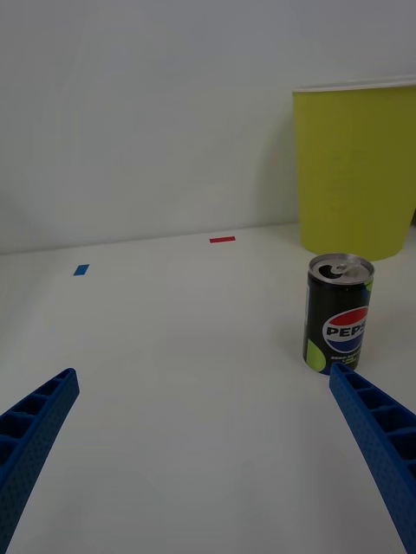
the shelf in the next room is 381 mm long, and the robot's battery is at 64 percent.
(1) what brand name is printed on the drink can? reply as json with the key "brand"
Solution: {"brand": "pepsi"}
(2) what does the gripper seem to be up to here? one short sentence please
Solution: it looks like it's getting ready to pick up the drink can, maybe to put it in the bin.
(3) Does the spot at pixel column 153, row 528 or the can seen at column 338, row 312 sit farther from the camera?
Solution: the can seen at column 338, row 312
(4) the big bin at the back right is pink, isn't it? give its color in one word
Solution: yellow
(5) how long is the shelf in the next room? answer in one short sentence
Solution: the shelf in the next room is 381 mm long.
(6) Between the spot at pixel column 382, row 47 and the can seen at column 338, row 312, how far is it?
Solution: about 474 millimetres
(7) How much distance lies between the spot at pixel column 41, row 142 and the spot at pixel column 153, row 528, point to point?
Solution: about 571 millimetres
